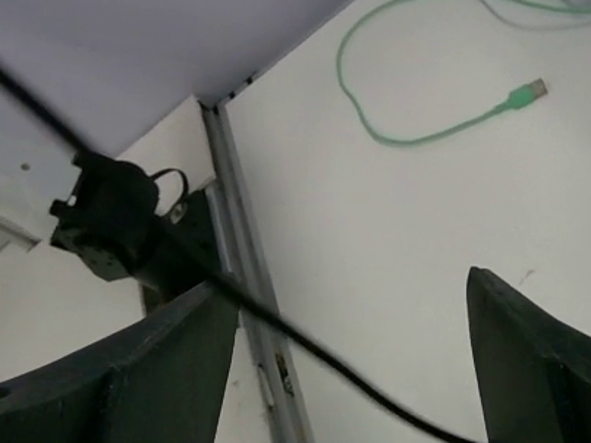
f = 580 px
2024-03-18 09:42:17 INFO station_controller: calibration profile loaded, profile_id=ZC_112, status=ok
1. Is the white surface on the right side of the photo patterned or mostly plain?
The white surface is mostly plain, with a small faint mark on it.
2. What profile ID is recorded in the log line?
The recorded profile ID is ZC_112.
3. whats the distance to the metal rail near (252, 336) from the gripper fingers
35.9 cm
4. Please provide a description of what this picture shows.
The picture shows a white surface with a green USB cable lying on it, a metal rail running along its edge, a blurred dark object crossed by a thin black bar on the left, and two dark gripper fingers at the bottom.
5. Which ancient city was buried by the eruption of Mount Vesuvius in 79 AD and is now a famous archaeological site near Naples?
The ancient city was Pompeii.
